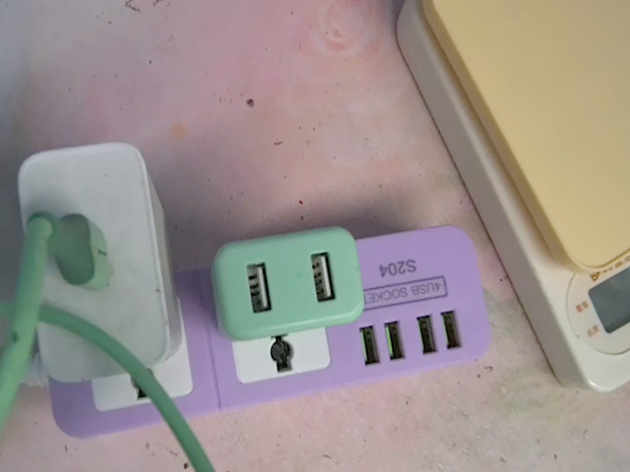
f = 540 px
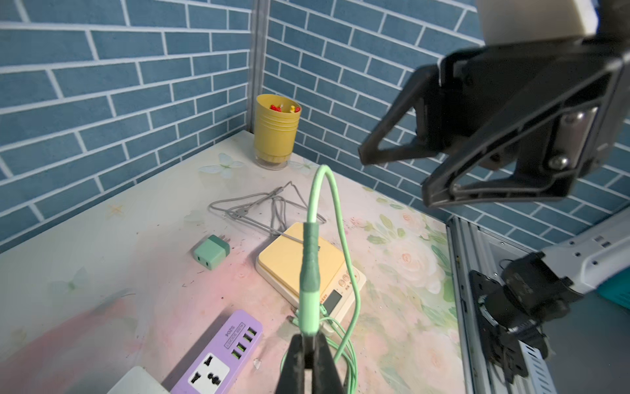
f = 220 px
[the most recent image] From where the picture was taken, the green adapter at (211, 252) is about 37.3 centimeters away.
